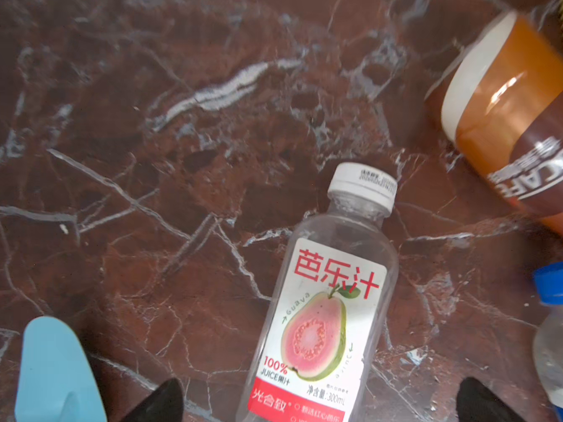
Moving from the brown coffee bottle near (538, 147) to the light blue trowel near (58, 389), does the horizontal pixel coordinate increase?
No.
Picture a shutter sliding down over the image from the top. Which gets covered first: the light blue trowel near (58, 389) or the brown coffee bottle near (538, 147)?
The brown coffee bottle.
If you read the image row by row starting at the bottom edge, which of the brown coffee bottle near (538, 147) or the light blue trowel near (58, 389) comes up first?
The light blue trowel.
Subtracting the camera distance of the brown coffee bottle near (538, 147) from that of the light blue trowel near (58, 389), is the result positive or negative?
Positive.
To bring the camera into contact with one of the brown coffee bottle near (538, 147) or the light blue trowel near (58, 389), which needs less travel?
The brown coffee bottle.
